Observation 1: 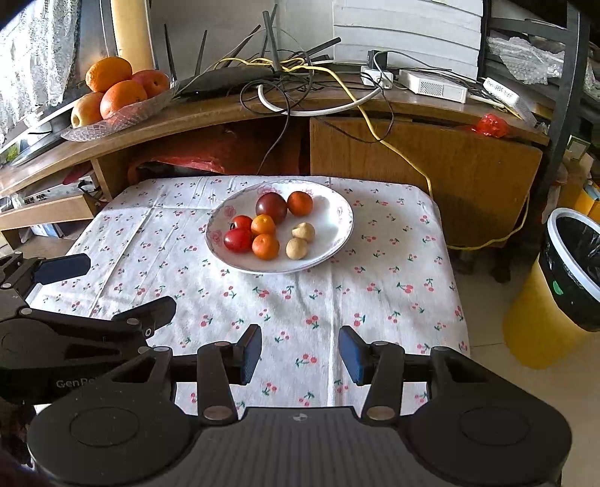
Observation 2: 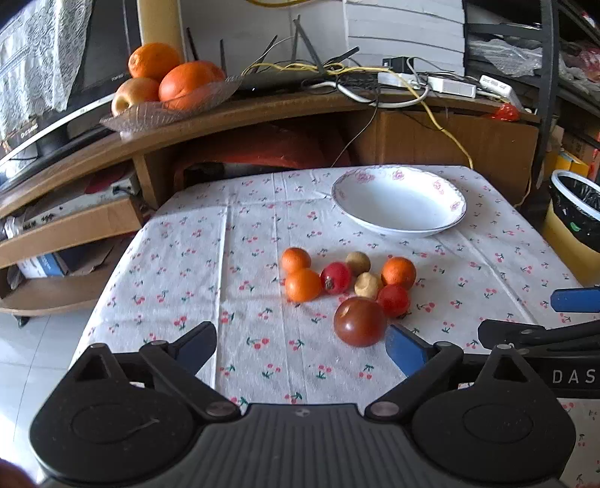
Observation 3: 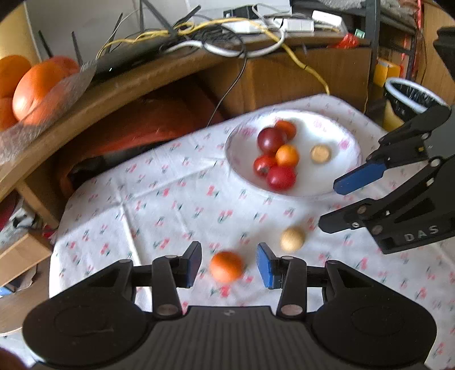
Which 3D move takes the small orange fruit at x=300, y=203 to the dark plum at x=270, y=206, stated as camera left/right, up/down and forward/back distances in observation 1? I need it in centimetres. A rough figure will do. 4 centimeters left / 1 centimeter down / 1 centimeter back
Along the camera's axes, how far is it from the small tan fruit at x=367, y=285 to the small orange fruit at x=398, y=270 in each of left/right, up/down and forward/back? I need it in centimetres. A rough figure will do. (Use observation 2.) 3 centimeters right / 1 centimeter up / 0 centimeters back
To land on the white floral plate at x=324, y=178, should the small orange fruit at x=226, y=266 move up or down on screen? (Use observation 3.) Up
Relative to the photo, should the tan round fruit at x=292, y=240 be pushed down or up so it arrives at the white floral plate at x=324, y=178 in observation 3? Up
